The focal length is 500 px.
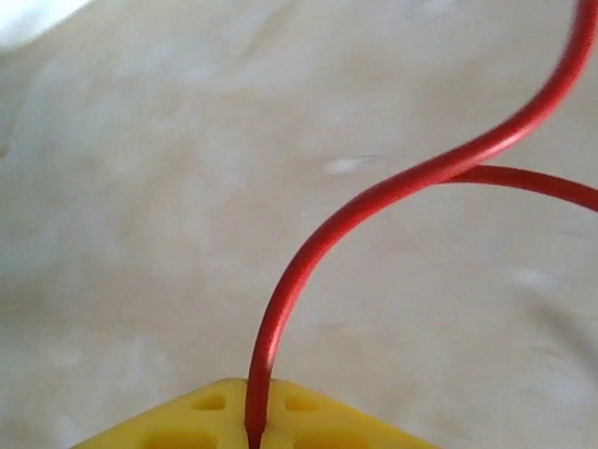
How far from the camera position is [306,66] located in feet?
0.469

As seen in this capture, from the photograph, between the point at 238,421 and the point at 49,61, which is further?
the point at 49,61

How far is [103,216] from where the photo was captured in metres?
0.142

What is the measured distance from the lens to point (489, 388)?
5.00 inches

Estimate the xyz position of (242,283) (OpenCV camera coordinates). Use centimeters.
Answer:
(-1.6, 1.6, 13.6)

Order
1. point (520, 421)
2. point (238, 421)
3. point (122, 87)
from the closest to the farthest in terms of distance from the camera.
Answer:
point (238, 421) → point (520, 421) → point (122, 87)

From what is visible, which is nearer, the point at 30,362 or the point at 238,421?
the point at 238,421

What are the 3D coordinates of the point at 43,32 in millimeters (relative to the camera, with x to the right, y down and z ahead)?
(-78, -59, 144)

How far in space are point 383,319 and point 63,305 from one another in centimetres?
9.0

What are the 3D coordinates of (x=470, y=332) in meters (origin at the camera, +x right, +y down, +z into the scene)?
(0.043, 0.027, 0.129)

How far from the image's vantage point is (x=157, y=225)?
14.0cm

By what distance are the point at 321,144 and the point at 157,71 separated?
5.5 centimetres

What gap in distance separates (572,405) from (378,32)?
0.355ft

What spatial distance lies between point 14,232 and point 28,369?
4.1cm

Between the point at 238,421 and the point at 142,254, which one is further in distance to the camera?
the point at 142,254

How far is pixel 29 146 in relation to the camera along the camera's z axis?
147 millimetres

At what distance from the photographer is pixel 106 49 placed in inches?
5.87

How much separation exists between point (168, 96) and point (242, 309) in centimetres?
6.6

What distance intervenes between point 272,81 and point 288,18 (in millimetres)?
20

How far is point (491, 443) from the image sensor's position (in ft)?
0.411

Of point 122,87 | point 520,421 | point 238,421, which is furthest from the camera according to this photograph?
point 122,87

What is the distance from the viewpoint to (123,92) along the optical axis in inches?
5.77

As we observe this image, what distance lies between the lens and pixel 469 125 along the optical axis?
137mm
